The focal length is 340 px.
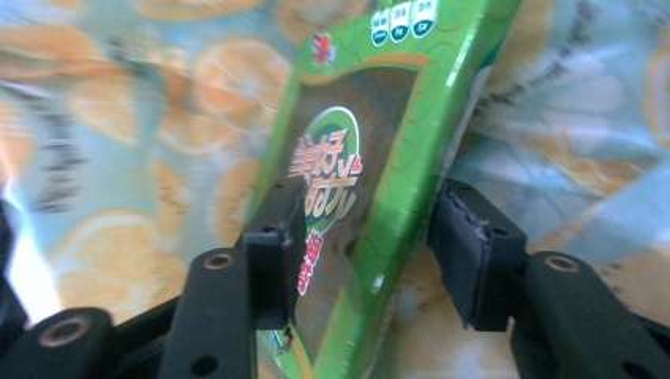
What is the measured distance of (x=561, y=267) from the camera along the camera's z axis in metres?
0.066

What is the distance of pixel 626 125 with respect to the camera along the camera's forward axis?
0.299ft

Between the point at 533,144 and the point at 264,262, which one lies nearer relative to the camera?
the point at 264,262

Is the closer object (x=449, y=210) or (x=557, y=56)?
(x=449, y=210)

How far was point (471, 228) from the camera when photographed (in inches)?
2.93

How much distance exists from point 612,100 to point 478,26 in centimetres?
5.0

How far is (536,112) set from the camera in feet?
0.350

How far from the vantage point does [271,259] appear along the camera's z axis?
7.4 cm

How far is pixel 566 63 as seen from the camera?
0.104 metres

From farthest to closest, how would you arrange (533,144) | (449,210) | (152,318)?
(533,144) → (449,210) → (152,318)

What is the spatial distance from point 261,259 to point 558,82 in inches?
4.01

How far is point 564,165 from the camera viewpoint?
0.100m

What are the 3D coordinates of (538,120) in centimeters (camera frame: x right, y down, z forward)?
(6.3, -2.1, 10.6)

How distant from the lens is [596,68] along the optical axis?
0.325ft

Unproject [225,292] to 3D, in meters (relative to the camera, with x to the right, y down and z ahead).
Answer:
(-0.019, 0.018, 0.061)

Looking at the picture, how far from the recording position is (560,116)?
10.2cm

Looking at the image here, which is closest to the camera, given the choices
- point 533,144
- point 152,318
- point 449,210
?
point 152,318

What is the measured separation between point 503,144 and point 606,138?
0.087ft

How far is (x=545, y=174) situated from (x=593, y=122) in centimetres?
1.9

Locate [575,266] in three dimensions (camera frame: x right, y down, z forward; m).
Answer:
(0.047, 0.015, 0.066)

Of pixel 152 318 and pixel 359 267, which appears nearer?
pixel 152 318

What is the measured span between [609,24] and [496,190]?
57 mm
